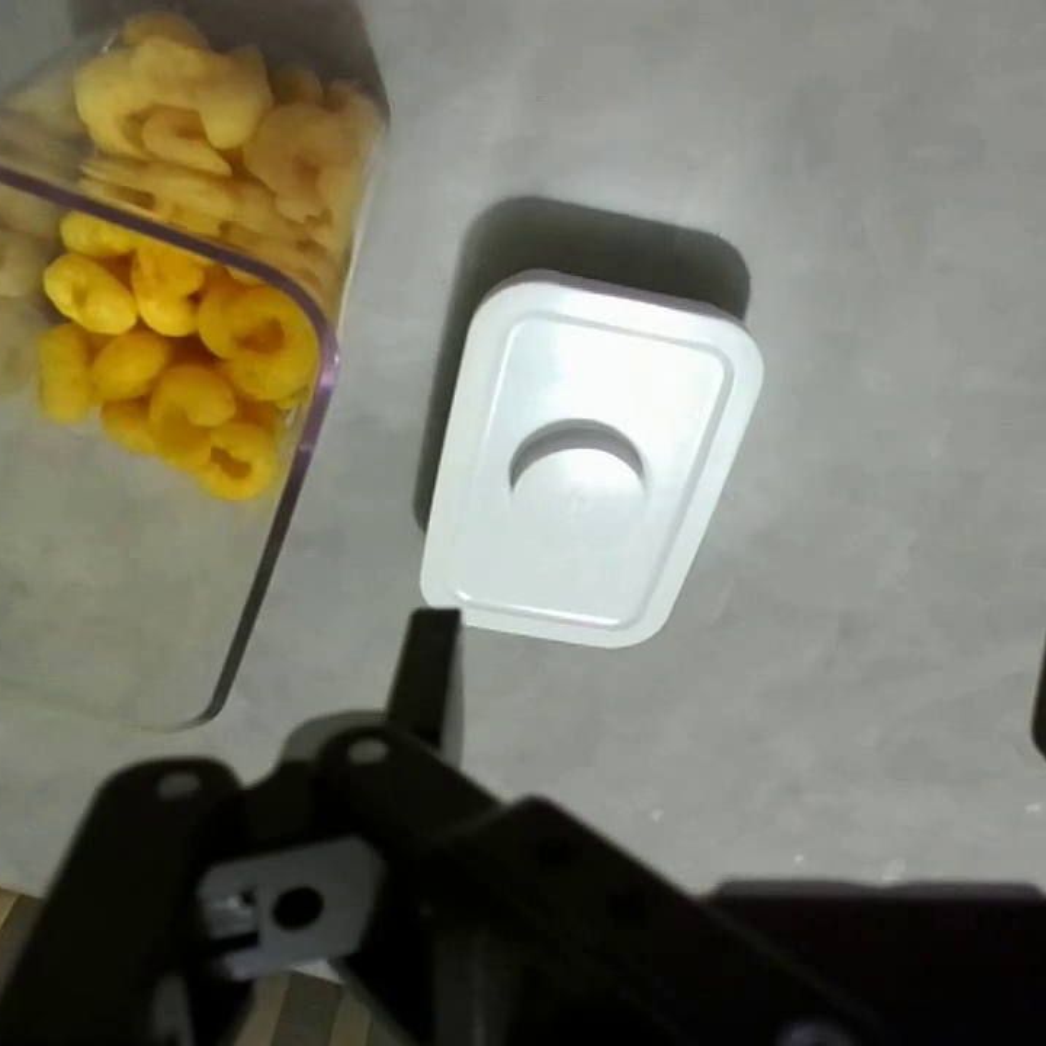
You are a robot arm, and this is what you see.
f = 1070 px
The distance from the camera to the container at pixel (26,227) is 34.1 cm.
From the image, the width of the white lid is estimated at 10.6 cm.
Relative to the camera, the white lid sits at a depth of 38.5 cm.
